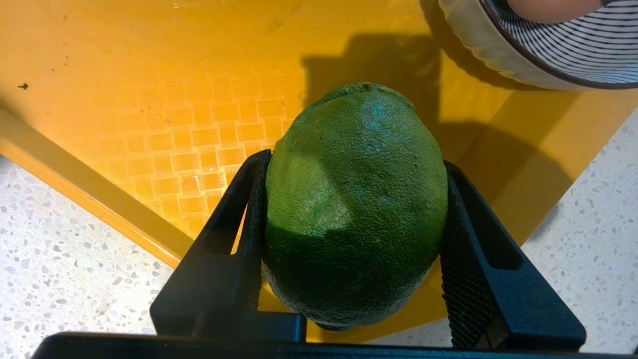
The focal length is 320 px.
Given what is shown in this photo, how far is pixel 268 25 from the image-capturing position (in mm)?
144

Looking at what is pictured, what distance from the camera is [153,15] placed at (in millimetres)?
140

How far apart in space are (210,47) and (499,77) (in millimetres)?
137

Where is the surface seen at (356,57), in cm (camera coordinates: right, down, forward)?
(1.7, -5.7, 14.8)

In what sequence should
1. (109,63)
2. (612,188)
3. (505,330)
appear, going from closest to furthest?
(505,330)
(109,63)
(612,188)

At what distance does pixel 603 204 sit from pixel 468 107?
0.095 meters

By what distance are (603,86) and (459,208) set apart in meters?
0.062

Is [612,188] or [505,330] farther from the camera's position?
[612,188]

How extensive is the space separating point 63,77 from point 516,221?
208 mm

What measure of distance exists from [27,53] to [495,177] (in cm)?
21.3

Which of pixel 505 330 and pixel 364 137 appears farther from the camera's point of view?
pixel 364 137

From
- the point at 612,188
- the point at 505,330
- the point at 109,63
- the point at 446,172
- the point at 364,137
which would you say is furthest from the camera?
the point at 612,188

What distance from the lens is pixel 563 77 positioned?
97 millimetres

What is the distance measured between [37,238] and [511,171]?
0.727ft

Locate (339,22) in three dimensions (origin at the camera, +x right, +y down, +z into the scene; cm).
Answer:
(0.9, -7.2, 14.6)

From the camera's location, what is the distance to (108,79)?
14.3 cm

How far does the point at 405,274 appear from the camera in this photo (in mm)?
89

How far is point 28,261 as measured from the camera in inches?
6.03

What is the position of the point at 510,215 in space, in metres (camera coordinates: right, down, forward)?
(0.082, 0.015, 0.138)

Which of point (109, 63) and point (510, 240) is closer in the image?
point (510, 240)

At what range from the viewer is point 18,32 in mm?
137

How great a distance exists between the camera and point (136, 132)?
147 mm

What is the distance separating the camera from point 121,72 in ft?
0.468
